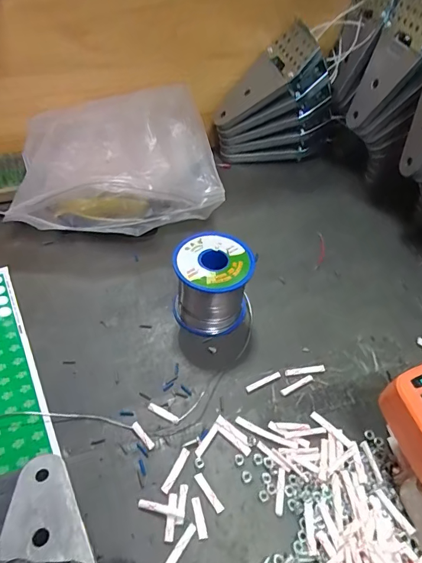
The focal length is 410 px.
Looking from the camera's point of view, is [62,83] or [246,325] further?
[62,83]

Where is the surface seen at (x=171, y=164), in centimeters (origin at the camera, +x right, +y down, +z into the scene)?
(-4.0, -12.0, 41.7)

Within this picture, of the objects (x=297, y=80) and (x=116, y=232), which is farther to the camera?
(x=297, y=80)

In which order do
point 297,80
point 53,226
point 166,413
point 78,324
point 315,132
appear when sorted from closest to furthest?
point 166,413 → point 78,324 → point 53,226 → point 297,80 → point 315,132

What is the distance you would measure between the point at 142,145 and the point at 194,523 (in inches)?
12.92

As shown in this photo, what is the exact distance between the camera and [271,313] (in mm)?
380

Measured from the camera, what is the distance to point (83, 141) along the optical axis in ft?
1.338

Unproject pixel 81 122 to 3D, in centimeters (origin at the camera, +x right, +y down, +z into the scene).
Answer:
(-13.4, -16.4, 42.2)

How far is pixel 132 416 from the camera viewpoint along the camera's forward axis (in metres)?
0.303

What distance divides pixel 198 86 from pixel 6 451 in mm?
456

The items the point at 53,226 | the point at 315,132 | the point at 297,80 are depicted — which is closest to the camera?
the point at 53,226

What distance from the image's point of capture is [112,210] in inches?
16.90

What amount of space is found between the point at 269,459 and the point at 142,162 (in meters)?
0.288

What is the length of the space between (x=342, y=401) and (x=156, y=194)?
0.810ft

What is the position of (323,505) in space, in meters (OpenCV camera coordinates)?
(0.073, 0.146, 0.265)

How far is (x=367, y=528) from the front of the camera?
25.1cm

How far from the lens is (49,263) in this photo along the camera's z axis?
40.4 cm

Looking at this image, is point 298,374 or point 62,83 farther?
point 62,83

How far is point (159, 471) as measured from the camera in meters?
0.277

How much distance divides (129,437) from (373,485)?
0.557 ft

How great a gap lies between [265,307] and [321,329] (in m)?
0.055

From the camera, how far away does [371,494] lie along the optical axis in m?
0.268

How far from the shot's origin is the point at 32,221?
0.382 metres
